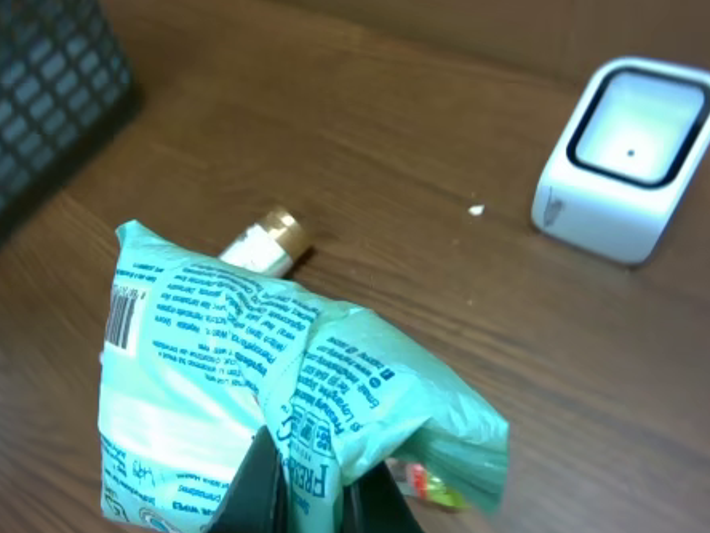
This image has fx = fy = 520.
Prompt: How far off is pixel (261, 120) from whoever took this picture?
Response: 580 mm.

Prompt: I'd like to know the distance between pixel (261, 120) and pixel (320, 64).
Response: 102 mm.

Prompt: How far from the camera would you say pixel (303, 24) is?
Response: 656 mm.

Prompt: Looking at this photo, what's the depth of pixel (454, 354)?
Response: 401 mm.

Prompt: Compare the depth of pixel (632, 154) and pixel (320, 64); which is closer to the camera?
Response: Pixel (632, 154).

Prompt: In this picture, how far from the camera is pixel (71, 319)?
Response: 489 mm.

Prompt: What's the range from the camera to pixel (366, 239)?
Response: 470 mm.

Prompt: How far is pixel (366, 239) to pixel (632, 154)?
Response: 212 mm.

